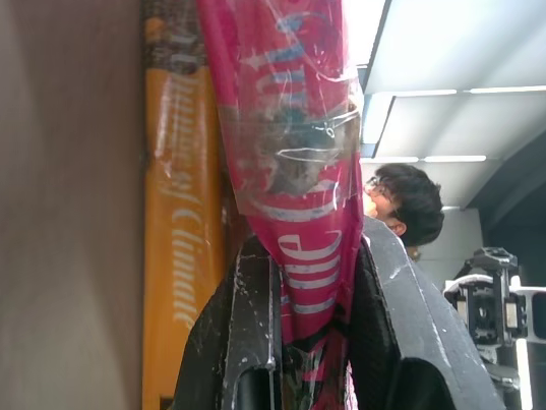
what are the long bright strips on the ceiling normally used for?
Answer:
lighting up the room
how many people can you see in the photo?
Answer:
there's one person.
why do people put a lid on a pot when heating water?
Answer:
it keeps the heat in so the water boils faster.
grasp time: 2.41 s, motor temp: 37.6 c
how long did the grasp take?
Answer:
2.41 s
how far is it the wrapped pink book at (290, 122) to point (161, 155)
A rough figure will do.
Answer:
Around 6 centimetres.
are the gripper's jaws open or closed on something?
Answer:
they're closed on a pink item.
